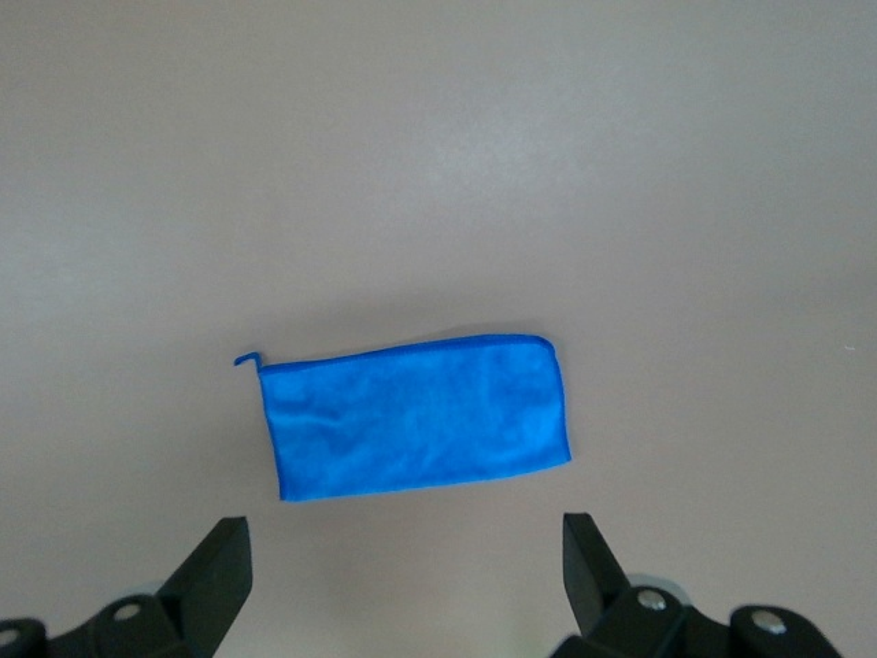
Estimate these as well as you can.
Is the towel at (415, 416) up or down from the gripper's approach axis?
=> down
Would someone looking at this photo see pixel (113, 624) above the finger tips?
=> no
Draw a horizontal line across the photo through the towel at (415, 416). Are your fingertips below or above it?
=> below
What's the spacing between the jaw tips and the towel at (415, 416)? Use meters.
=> approximately 0.363 m
